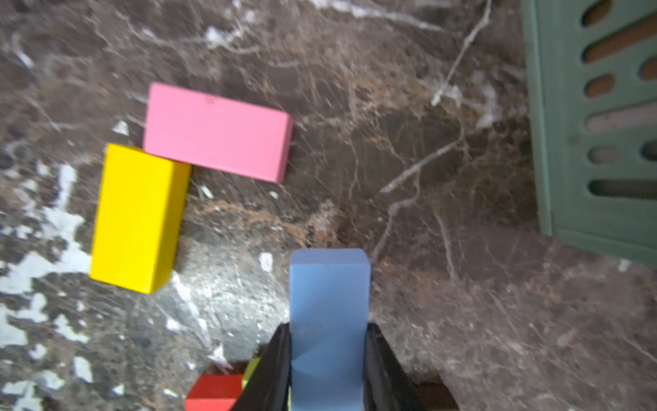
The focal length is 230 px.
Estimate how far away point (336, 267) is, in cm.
7.8
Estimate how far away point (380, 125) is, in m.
0.114
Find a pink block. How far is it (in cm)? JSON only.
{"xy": [231, 136], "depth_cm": 10.0}
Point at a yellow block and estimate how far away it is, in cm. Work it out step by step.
Location: (144, 180)
Endpoints: (125, 287), (149, 155)
Size in the image = √((149 - 125)² + (287 - 155)²) = 134 px
True size ≈ 5.9 cm
Distance = focal length × true size / size in the image = 230 × 5.9 / 134 = 10.1 cm
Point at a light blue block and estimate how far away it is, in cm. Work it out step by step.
Location: (329, 274)
Endpoints: (290, 329), (366, 329)
Size in the image = 366 - 290 = 76 px
True size ≈ 2.7 cm
Distance = focal length × true size / size in the image = 230 × 2.7 / 76 = 8.2 cm
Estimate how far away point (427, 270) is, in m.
0.122
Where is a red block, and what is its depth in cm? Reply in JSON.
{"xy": [215, 391], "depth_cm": 11.8}
